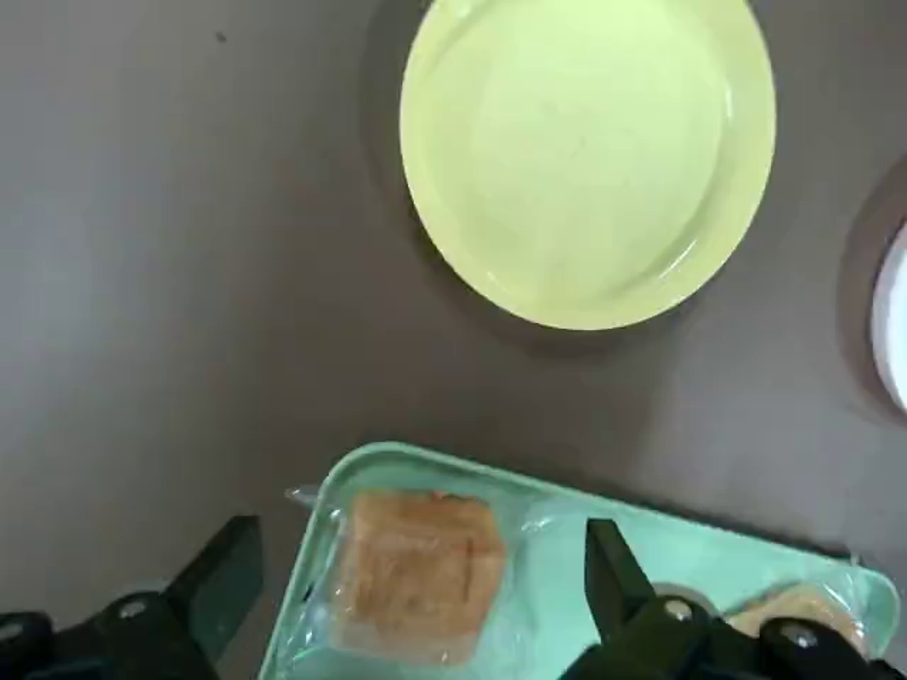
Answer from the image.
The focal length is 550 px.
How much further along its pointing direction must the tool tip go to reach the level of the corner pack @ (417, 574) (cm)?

8.4

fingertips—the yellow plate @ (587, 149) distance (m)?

0.198

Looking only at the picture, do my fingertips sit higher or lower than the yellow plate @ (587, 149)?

lower

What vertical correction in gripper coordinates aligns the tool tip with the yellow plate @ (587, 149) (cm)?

up: 13.2

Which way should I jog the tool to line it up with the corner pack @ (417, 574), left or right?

left

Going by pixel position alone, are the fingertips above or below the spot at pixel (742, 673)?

above

